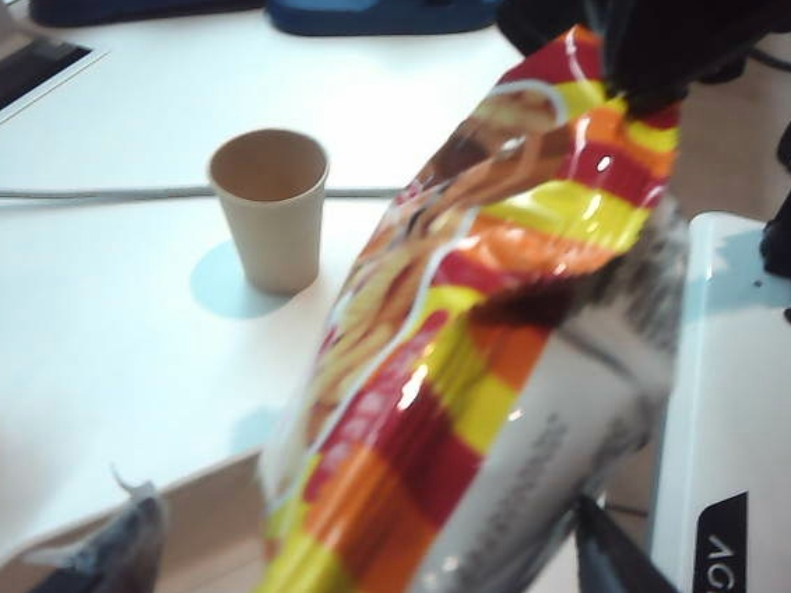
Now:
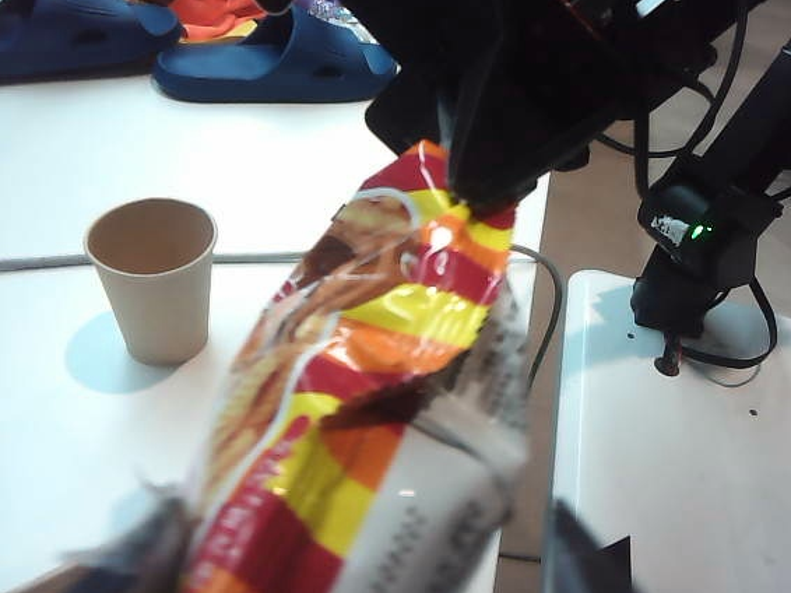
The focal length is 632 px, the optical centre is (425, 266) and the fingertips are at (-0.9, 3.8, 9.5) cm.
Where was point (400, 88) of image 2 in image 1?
out of view
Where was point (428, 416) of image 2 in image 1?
[575, 323]
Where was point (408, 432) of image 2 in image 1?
[554, 338]
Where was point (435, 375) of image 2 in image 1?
[586, 279]
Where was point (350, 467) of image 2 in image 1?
[493, 365]
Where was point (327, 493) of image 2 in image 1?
[469, 387]
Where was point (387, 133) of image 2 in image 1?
[520, 34]
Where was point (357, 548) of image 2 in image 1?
[497, 447]
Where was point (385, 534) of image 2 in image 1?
[526, 438]
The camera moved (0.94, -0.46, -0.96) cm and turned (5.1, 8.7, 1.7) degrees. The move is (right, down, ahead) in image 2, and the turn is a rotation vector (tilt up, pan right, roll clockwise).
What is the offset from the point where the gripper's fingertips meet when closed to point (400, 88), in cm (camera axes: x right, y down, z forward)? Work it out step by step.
Match in image 1: out of view, so can't triangulate
Depth by eye ≈ 21.4 cm
Right of the camera = (x - centre x) · depth / focal length = (400 - 425) · 21.4 / 632 = -0.8 cm
Down from the camera = (y - centre y) · depth / focal length = (88 - 266) · 21.4 / 632 = -6.0 cm
Offset = (right, down, depth) - fingertips = (-0.8, -6.0, 21.4) - (-0.9, 3.8, 9.5) = (0.1, -9.8, 11.9) cm
Is that point where the fingertips would close? no
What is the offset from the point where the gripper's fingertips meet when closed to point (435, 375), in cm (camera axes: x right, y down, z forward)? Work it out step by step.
Match in image 1: (586, 279)
Lens distortion: small
Without the rotation = (586, 279) rotated by (-5.1, -8.7, -1.7) degrees = (489, 331)
Shift in x = 489 - 435 = 54 px
Pixels from centre = 489 - 425 = 64 px
Depth = (focal length · move right - pixels from centre · move ahead) / shift = (632 · 0.94 - 64 · (-0.96)) / 54 = (594.08 - (-61.44)) / 54 = 655.52 / 54 = 12.1 cm
Right of the camera = (x - centre x) · depth / focal length = (435 - 425) · 12.1 / 632 = 0.2 cm
Down from the camera = (y - centre y) · depth / focal length = (375 - 266) · 12.1 / 632 = 2.1 cm
Offset = (right, down, depth) - fingertips = (0.2, 2.1, 12.1) - (-0.9, 3.8, 9.5) = (1.1, -1.7, 2.6) cm
Is that point where the fingertips would close? no
